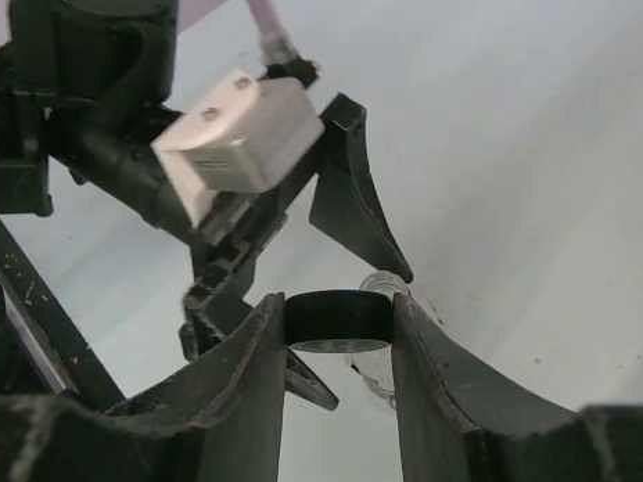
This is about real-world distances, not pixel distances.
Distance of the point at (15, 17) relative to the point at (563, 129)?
The distance separating the point at (563, 129) and the point at (15, 17) is roughly 447mm.

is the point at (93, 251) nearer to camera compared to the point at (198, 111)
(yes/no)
no

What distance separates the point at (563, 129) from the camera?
From where the picture was taken, the point at (563, 129) is about 500mm away.

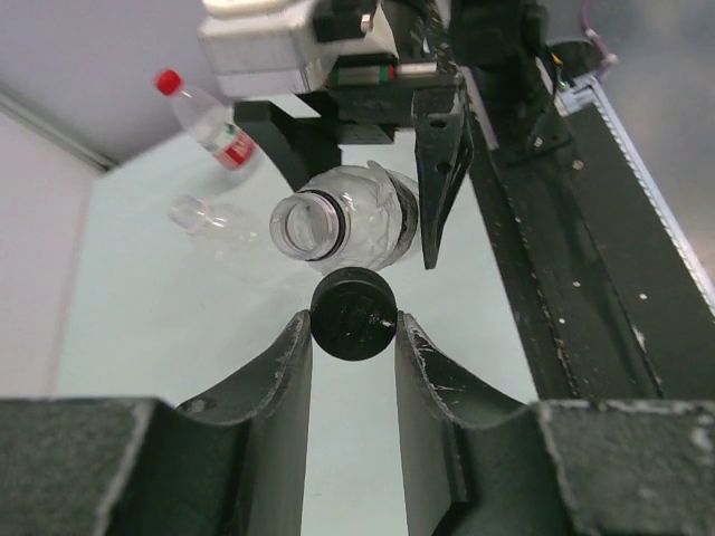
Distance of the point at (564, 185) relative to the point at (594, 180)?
The distance separating the point at (594, 180) and the point at (564, 185) is roughly 28mm.

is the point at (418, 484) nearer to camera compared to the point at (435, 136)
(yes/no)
yes

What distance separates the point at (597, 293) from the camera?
From where the picture was taken, the point at (597, 293) is about 398mm away.

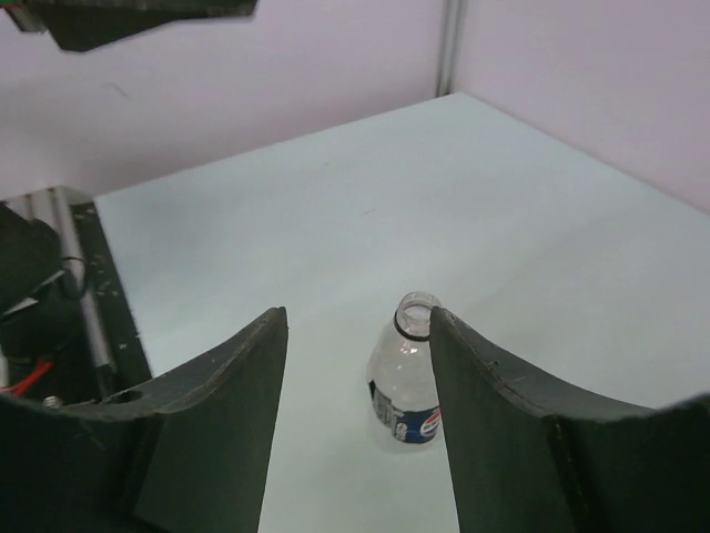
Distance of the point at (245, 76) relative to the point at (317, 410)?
The distance separating the point at (317, 410) and the point at (245, 76) is roughly 551mm.

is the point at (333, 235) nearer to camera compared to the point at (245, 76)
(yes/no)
yes

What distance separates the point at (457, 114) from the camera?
From where the picture was taken, the point at (457, 114) is about 808mm away.

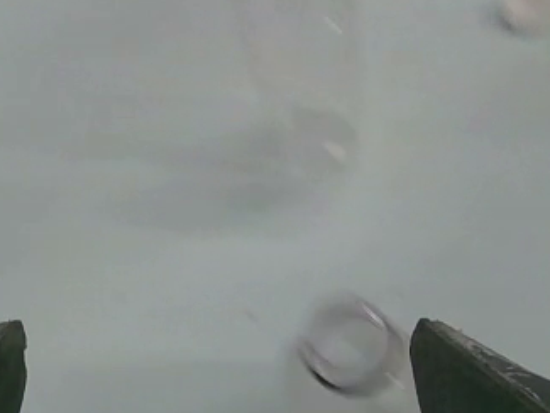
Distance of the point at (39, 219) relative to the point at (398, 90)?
The distance separating the point at (398, 90) and the point at (39, 219) is roughly 261mm.

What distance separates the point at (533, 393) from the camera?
From where the picture was taken, the point at (533, 393) is about 104mm away.

